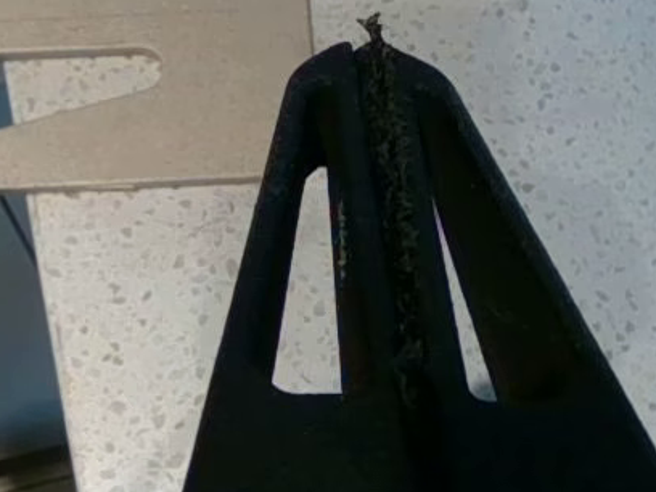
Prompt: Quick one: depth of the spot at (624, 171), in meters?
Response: 0.344

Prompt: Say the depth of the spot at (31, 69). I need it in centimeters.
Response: 33.9

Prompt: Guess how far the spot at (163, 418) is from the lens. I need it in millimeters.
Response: 301

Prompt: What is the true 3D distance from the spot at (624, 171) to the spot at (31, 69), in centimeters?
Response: 19.9

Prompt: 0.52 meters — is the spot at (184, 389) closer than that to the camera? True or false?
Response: true

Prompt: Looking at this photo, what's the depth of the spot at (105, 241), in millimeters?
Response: 318

